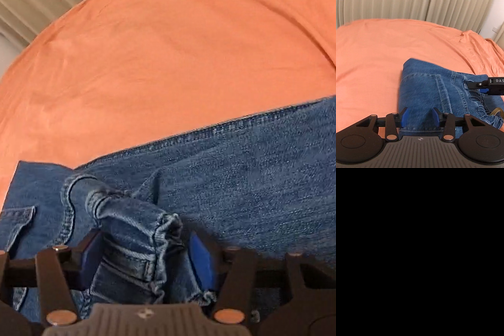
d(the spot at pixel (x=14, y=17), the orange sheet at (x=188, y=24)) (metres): 1.362
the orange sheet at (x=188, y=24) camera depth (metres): 0.313
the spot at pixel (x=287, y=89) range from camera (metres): 0.199
